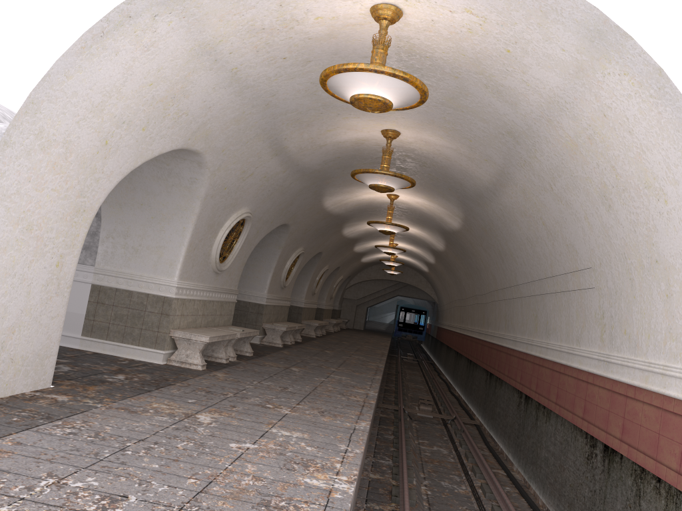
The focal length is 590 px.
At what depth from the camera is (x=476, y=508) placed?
7976mm

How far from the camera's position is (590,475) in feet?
22.1

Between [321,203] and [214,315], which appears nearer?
[214,315]

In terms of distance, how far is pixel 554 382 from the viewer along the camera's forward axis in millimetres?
8391

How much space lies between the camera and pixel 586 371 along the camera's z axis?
280 inches

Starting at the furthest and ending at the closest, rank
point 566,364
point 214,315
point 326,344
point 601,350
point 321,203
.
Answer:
point 326,344, point 321,203, point 214,315, point 566,364, point 601,350

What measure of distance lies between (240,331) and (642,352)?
6940 mm

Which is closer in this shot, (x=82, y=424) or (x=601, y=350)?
(x=82, y=424)

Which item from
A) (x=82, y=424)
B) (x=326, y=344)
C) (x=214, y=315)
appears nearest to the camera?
(x=82, y=424)

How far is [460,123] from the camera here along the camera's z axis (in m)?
7.74

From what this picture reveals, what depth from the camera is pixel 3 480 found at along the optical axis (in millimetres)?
3301

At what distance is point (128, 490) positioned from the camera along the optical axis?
11.3 feet

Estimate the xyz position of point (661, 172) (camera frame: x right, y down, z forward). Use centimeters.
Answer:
(255, -66, 470)

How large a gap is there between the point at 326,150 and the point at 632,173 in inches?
219

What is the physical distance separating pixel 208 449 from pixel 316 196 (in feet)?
28.1

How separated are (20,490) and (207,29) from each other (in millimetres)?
3941

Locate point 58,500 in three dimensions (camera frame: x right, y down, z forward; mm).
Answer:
(-1501, 1306, 3144)

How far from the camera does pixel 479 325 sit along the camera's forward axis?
16.7 m

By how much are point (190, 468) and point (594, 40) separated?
13.9 ft

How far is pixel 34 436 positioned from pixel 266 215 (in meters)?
7.62

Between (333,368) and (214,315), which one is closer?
(214,315)

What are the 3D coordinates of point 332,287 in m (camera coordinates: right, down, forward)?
(-0.41, 1.49, 27.18)

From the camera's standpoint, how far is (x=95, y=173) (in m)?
5.74
